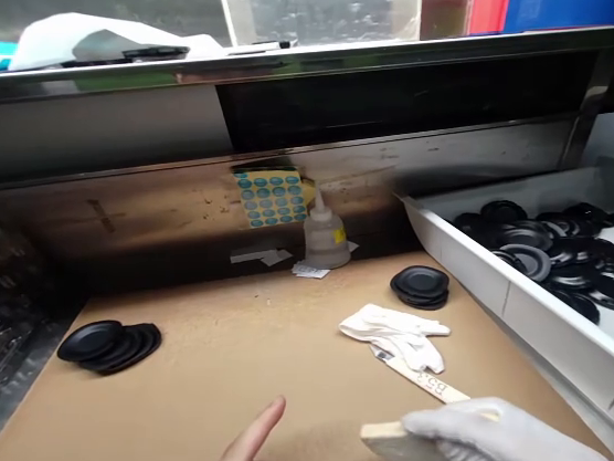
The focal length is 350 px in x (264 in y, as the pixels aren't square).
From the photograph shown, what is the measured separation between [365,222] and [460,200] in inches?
6.59

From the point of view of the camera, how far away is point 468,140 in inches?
19.44

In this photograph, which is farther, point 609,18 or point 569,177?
point 569,177

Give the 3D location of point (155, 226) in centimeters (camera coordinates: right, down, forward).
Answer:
(-21.8, -1.0, 51.6)

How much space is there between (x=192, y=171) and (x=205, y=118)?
94 mm

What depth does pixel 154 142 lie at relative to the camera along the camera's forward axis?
44.2 centimetres

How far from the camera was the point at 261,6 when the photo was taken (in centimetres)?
32.7

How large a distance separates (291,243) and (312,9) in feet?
1.41

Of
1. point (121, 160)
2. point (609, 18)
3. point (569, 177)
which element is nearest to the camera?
point (609, 18)

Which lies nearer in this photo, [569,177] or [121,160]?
[121,160]

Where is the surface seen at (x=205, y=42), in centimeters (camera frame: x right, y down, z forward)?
(-9.1, -22.2, 28.8)

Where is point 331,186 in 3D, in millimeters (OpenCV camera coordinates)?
(37, -89, 514)

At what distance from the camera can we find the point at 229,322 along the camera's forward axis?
0.46m

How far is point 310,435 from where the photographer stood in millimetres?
331

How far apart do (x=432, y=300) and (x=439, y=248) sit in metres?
0.10

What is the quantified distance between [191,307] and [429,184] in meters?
0.43

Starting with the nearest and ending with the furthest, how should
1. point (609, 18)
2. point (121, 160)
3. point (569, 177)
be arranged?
point (609, 18), point (121, 160), point (569, 177)

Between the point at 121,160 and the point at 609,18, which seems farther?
the point at 121,160

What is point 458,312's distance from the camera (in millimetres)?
425

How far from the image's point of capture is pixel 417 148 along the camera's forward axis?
1.598 feet

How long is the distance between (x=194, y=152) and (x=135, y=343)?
31.1 cm

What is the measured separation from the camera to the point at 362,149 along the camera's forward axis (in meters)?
0.47

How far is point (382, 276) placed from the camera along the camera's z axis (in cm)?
49.9
